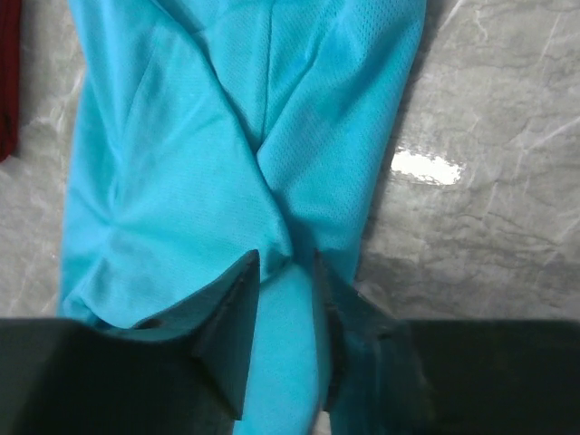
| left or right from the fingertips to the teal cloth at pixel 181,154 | left |
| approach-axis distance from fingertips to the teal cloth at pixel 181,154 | 6.7 centimetres |
